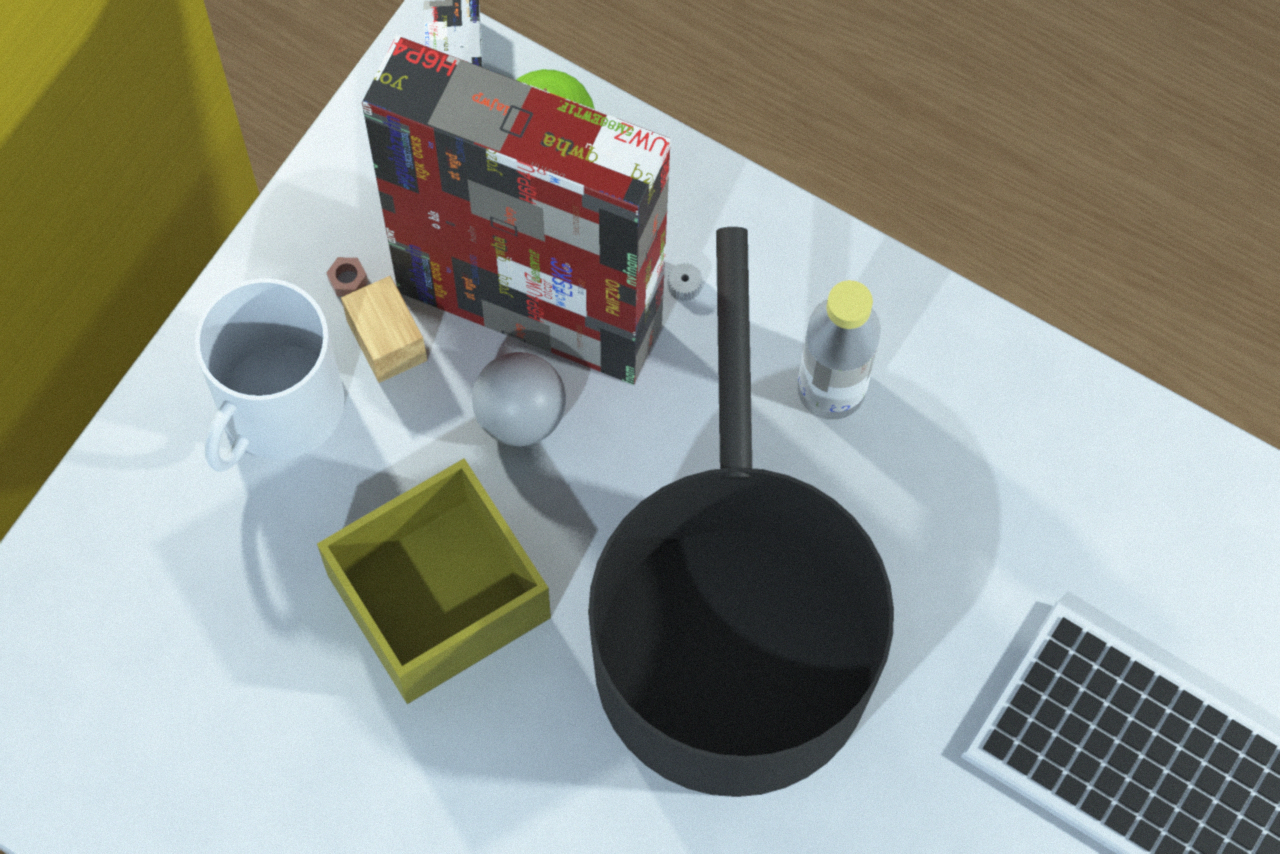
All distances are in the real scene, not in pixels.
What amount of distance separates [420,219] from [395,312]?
0.357 ft

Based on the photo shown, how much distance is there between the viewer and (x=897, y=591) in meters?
1.777

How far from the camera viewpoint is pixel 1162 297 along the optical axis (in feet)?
9.049

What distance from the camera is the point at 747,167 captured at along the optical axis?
1.896 m

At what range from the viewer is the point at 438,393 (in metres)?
1.827

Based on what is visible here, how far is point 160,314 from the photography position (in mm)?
2551

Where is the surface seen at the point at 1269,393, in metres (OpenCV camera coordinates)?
(0.677, -0.036, 2.718)

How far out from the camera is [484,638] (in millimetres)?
1716

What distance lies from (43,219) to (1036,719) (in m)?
0.996

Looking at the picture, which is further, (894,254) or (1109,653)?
(894,254)

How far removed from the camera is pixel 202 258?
101.35 inches

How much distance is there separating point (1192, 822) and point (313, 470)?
65.7 centimetres

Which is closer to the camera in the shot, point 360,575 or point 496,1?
point 360,575

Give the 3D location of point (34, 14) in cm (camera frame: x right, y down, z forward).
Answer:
(-47.9, -32.6, 199.9)

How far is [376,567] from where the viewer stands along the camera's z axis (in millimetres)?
1776

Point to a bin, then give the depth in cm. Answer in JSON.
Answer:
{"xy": [436, 580], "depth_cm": 177.3}

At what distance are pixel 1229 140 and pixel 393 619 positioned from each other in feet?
4.681

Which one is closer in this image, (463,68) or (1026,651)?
(463,68)

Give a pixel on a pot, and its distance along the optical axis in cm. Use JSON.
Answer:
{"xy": [738, 604], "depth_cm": 176.8}
